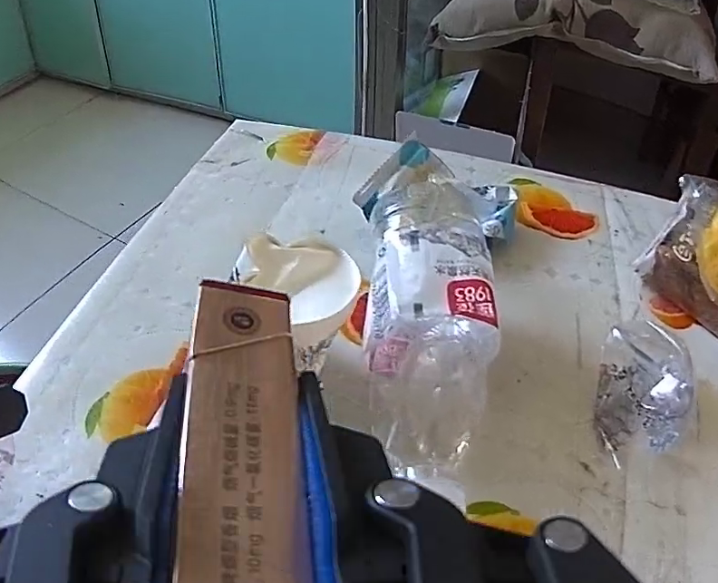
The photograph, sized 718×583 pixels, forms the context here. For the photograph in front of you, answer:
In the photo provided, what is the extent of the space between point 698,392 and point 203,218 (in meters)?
0.323

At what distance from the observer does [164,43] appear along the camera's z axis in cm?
122.5

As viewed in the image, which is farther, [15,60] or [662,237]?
[15,60]

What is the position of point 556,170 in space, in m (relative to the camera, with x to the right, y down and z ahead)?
(0.461, -0.266, 1.209)

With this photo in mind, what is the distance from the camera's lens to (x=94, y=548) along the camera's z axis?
0.068m

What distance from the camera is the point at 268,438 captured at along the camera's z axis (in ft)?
0.329

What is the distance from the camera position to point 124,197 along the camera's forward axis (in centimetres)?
110.2

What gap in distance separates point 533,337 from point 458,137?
1.566 feet

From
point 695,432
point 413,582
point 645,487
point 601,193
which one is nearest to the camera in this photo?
point 413,582

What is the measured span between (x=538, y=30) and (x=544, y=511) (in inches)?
30.56

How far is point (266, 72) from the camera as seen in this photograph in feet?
3.795

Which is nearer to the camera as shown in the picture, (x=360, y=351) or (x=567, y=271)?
(x=360, y=351)

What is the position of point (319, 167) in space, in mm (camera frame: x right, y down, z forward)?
(-27, -89, 395)

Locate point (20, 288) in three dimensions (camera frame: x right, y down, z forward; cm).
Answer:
(-61.7, 0.3, 89.3)

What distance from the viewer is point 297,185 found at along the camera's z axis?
380mm

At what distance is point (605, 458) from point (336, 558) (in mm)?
211

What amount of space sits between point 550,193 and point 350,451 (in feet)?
1.104

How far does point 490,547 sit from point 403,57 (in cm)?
79.5

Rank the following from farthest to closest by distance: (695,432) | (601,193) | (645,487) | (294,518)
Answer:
(601,193), (695,432), (645,487), (294,518)

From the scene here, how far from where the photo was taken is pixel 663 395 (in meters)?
0.240

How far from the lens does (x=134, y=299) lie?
298 millimetres

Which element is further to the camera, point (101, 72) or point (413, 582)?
point (101, 72)

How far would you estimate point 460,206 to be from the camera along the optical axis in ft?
0.908
